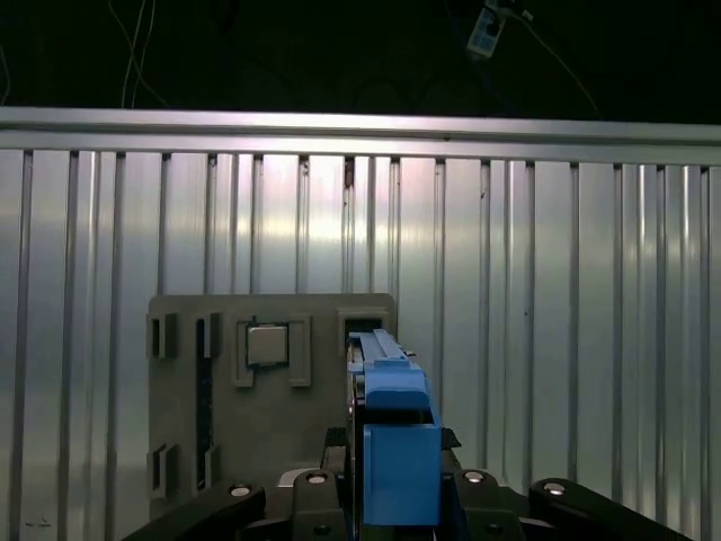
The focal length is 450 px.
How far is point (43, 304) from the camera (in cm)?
38.3
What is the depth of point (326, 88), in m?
1.226
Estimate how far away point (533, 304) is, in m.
0.394
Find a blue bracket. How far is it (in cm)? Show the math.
Location: (401, 450)
Opposite edges: (364, 431), (439, 425)
Apparent size = √((439 − 364)² + (431 − 425)²) = 75 px
True size ≈ 2.1 cm
Distance = focal length × true size ÷ apparent size = 450 × 2.1 ÷ 75 = 12.6 cm
